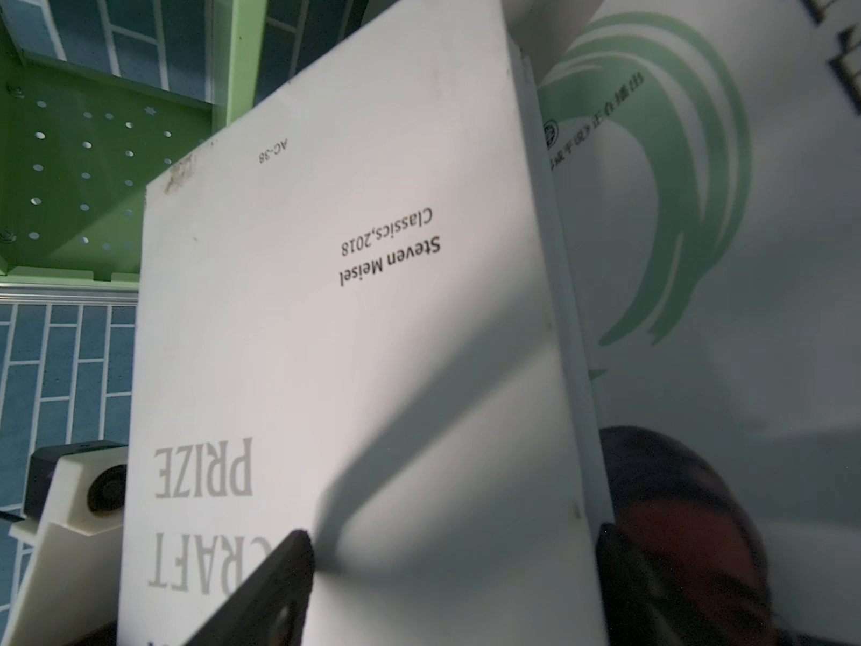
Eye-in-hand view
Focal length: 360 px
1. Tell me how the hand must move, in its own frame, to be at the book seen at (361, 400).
Left 0.8 inches, up 1.3 inches, forward 0.6 inches
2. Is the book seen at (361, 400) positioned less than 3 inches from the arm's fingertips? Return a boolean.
True
